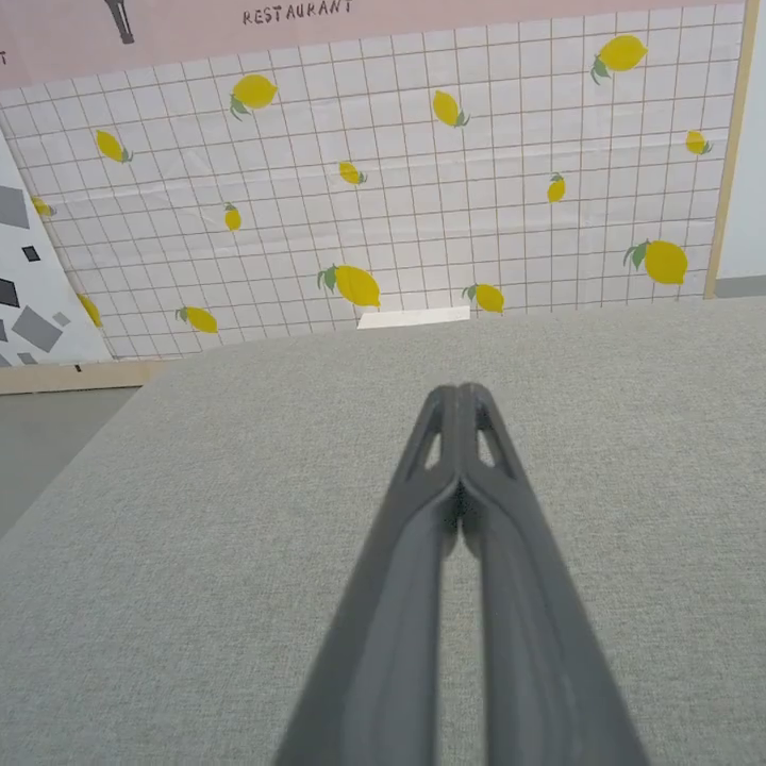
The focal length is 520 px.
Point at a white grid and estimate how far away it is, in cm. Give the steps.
Position in the image: (447, 225)
Edge pixels: (47, 222), (727, 145)
Span in the image = sqrt((727 - 47)^2 + (222 - 145)^2) = 684 px
True span: about 124.4 cm
Distance from the camera = focal length * true span / span in the image = 520 * 124.4 / 684 = 94.6 cm
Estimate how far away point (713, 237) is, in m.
0.946
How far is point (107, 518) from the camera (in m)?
0.337
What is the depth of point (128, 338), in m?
1.114
